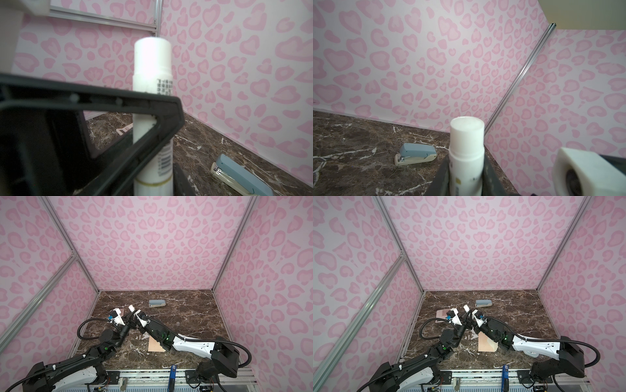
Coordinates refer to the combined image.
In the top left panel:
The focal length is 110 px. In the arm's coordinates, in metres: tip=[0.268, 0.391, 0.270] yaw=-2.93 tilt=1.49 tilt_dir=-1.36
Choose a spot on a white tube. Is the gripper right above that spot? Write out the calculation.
White tube: at (152, 59)
Spot straight below the gripper: (154, 161)
Error right in the image ≈ -0.007 m
Error up in the image ≈ 0.006 m
Image right, in the arm's axes = (cos(yaw), sin(yaw)) = (cos(-2.93), sin(-2.93)) = (-0.978, -0.210)
Image up, in the arm's axes = (-sin(yaw), cos(yaw)) = (0.210, -0.978)
Move = error right · image right + error up · image up = -0.007 · (-0.978, -0.210) + 0.006 · (0.210, -0.978) = (0.008, -0.004) m
Goal = tip + move = (0.268, 0.391) + (0.008, -0.004) = (0.276, 0.387) m
Distance to move = √(0.008² + (-0.004)²) = 0.009 m
Lined up (within 0.02 m)? 0.009 < 0.02, so yes
